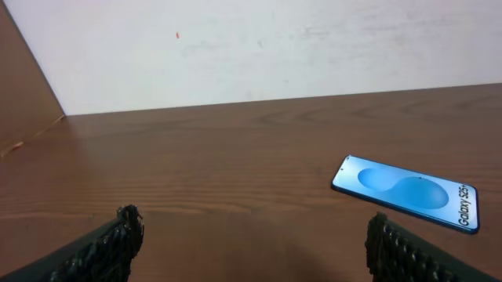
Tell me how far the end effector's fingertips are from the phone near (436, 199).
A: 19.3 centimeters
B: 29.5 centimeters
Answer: B
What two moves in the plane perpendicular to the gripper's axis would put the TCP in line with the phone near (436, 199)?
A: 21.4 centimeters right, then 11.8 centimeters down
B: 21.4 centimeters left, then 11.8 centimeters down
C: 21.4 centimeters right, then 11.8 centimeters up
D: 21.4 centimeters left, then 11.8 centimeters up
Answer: A
